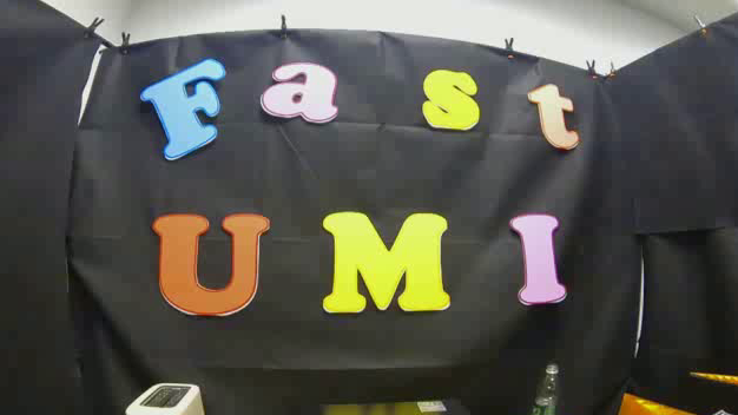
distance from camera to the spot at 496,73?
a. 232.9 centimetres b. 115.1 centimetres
b. 115.1 centimetres
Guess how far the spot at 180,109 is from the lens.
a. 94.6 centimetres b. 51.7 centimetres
a. 94.6 centimetres
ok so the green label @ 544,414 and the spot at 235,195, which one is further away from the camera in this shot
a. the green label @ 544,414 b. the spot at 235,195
b. the spot at 235,195
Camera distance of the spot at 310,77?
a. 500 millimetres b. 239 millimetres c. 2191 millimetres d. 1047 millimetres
d. 1047 millimetres
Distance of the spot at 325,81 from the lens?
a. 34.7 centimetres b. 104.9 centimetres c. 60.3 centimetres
b. 104.9 centimetres
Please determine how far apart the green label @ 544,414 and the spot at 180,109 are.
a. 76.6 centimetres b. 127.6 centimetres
b. 127.6 centimetres
